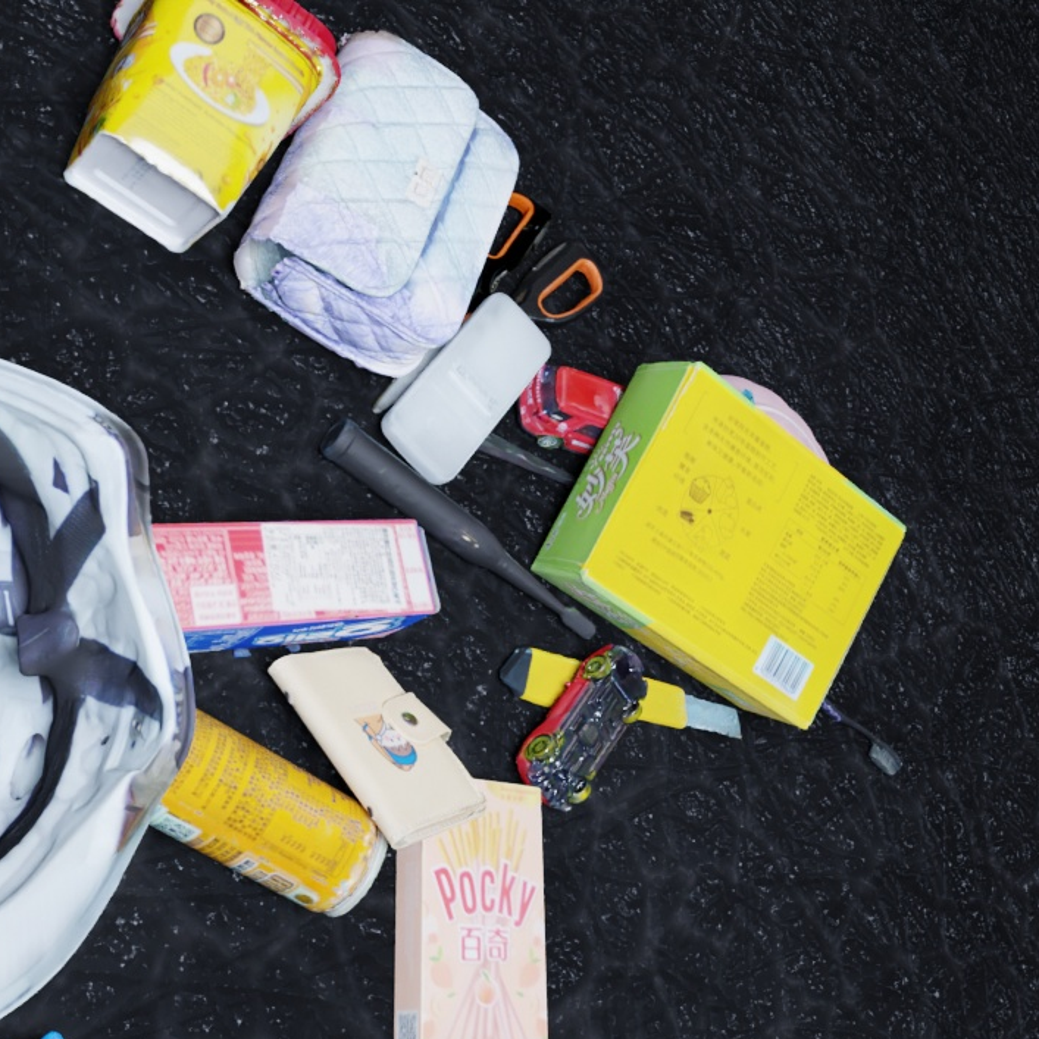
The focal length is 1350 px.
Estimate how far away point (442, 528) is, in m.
0.80
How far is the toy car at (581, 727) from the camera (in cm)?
80.8
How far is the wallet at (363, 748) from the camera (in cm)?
70.5
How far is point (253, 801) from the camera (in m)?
0.62
